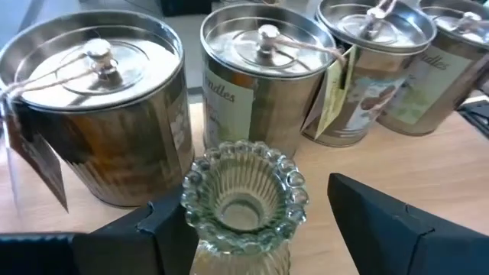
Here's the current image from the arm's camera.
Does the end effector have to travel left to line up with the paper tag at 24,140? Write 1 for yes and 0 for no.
1
